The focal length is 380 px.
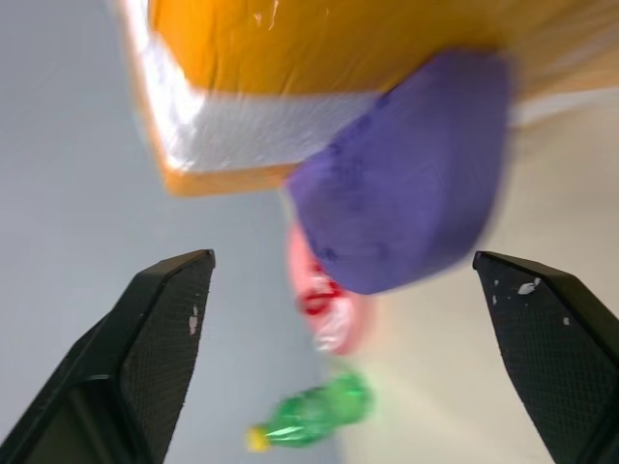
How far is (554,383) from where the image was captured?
2.85 inches

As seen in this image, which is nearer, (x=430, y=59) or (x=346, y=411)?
(x=430, y=59)

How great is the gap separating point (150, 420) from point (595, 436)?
7.4cm

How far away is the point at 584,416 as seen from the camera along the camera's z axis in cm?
6.4

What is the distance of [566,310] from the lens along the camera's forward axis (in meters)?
0.069

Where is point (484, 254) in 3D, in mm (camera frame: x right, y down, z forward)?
(46, 6, 100)

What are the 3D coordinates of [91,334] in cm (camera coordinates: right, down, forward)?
(-3.6, 1.7, 6.4)

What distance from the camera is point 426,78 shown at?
0.083 metres

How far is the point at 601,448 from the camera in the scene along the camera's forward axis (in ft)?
0.206

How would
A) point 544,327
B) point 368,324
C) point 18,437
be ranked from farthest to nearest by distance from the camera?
point 368,324
point 544,327
point 18,437

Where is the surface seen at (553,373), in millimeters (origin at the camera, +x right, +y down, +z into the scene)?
(47, 27, 73)

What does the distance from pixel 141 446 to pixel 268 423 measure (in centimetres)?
44.7

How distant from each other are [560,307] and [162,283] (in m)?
0.076

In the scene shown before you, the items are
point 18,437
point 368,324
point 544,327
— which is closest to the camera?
point 18,437

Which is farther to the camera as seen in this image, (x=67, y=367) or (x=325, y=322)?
(x=325, y=322)

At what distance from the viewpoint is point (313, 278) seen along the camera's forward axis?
52.7 cm

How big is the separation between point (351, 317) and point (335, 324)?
0.121 ft

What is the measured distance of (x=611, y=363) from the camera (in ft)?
0.194

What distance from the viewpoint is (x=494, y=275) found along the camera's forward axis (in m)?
0.095

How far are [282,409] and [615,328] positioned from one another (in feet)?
1.493

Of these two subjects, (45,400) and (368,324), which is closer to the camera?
(45,400)

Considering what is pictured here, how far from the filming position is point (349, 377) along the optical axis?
0.501 meters
